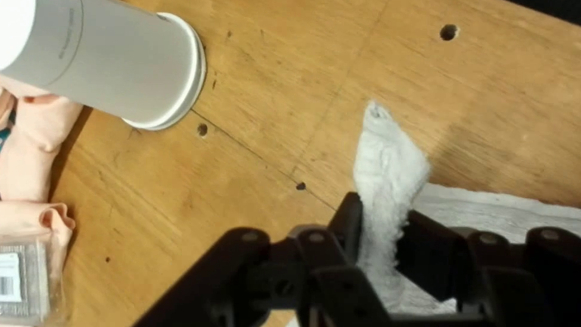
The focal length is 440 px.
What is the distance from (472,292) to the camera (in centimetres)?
9.6

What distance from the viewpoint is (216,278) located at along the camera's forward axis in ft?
0.346

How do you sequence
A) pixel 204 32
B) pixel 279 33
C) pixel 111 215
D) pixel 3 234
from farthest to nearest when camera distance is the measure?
pixel 3 234
pixel 111 215
pixel 204 32
pixel 279 33

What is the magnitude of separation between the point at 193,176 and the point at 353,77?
0.138 meters

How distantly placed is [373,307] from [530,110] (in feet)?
0.572

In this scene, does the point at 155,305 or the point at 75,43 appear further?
the point at 75,43

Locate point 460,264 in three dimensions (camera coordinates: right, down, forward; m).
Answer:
(0.041, 0.024, 0.106)

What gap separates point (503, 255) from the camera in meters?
0.117

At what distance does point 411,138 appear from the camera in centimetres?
24.6

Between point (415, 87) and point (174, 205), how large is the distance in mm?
193

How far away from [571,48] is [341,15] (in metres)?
0.128

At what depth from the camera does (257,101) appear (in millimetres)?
302

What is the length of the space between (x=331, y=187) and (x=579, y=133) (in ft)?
0.427

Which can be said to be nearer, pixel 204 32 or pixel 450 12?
pixel 450 12

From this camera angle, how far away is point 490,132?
227 millimetres

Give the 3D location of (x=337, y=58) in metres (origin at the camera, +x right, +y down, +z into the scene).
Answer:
(0.030, -0.066, 0.275)

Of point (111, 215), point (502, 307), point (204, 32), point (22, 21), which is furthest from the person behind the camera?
point (111, 215)

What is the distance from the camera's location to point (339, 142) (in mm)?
269

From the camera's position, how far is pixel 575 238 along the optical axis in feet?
0.395

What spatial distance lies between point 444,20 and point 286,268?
0.189m

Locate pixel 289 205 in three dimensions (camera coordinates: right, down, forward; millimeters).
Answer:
(0, 27, 281)

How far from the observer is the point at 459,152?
23.3 cm

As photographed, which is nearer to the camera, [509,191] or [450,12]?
[509,191]
